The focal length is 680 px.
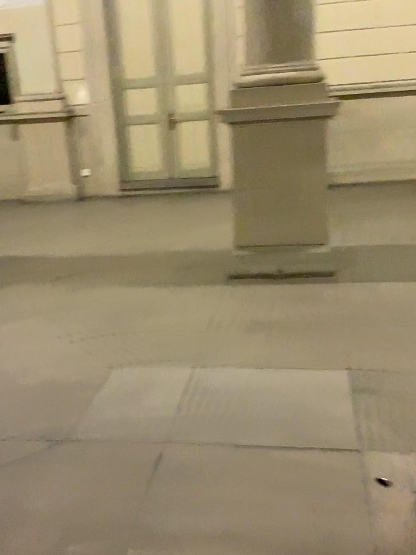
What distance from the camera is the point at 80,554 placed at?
2308 millimetres

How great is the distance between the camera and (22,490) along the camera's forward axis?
2.71 m

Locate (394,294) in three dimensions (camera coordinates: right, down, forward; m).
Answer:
(1.27, 0.12, 4.71)

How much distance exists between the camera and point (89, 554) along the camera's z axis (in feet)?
7.57

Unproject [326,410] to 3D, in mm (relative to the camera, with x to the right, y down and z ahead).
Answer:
(568, 634, 3264)

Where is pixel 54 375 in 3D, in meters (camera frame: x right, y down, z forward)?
(-0.88, 0.56, 3.85)

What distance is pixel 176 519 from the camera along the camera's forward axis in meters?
2.49

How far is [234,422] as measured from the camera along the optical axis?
3.20 metres

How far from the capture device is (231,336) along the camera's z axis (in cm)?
428

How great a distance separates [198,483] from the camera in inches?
107

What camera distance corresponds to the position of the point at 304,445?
2.96 metres

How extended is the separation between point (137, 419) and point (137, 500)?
68 centimetres

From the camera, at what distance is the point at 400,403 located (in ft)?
10.8
